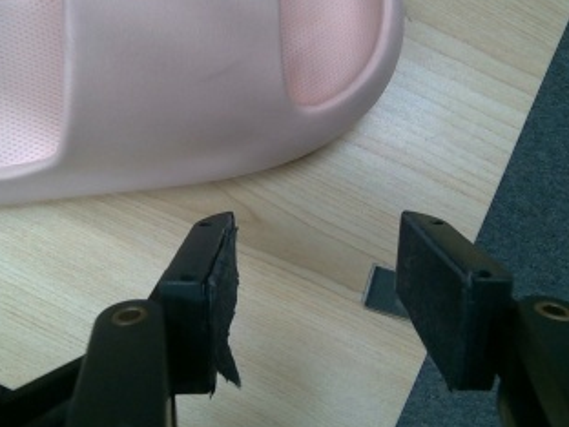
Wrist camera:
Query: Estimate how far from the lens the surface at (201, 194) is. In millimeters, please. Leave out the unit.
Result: 190
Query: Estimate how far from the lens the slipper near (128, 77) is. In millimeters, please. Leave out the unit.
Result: 126
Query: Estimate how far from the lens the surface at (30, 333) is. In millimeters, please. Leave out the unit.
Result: 181
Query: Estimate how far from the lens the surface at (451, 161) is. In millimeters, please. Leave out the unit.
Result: 199
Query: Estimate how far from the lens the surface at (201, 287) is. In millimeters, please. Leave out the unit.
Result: 73
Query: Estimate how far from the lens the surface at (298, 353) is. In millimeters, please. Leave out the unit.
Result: 187
